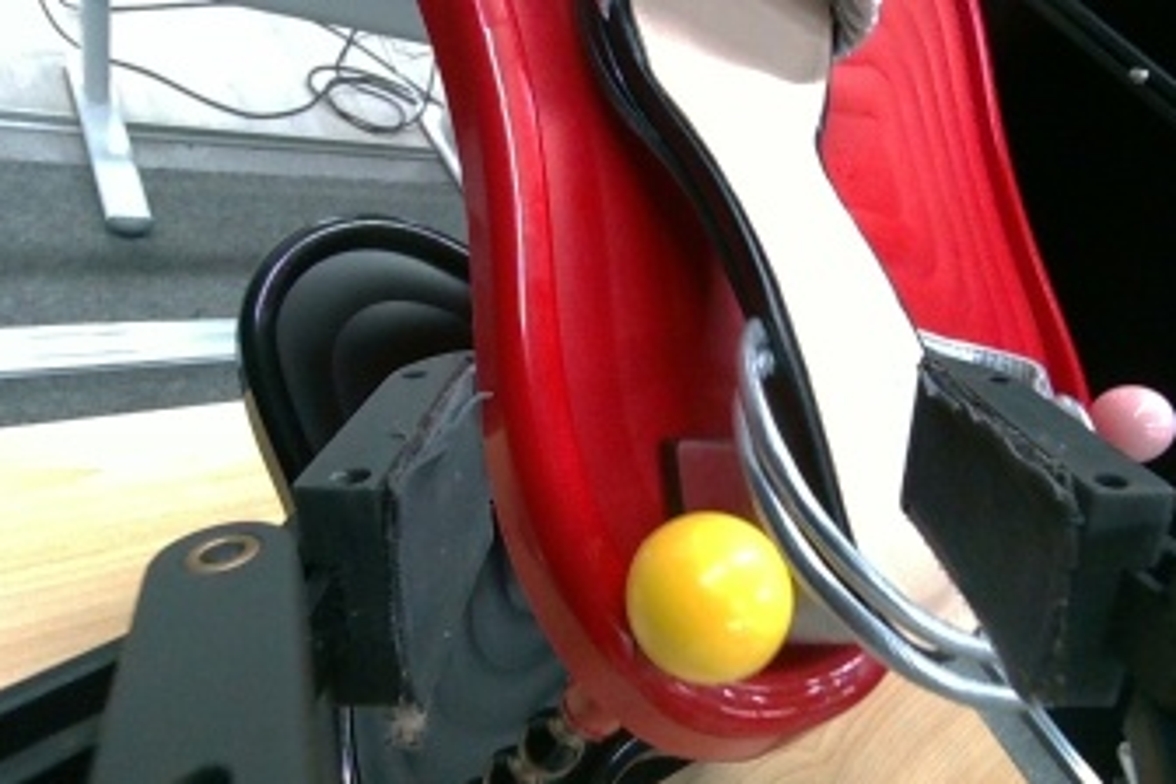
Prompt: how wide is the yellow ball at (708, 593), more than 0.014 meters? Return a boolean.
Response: True

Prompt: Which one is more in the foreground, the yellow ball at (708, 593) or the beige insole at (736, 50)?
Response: The yellow ball.

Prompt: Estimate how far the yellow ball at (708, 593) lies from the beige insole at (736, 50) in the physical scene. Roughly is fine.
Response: 0.14 meters.

